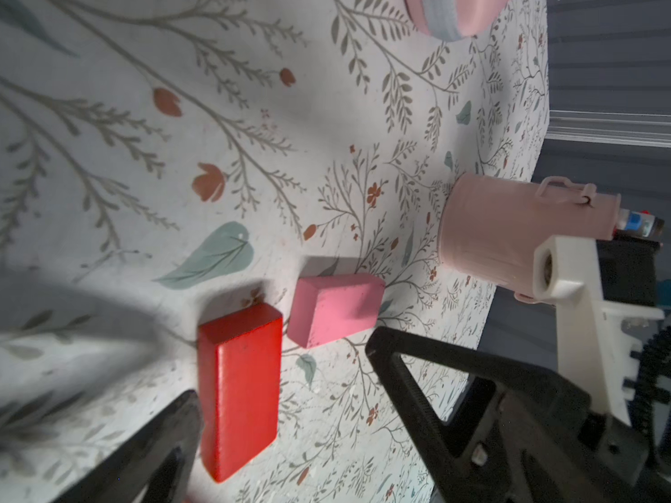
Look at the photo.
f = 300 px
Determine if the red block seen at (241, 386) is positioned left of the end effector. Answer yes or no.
Yes
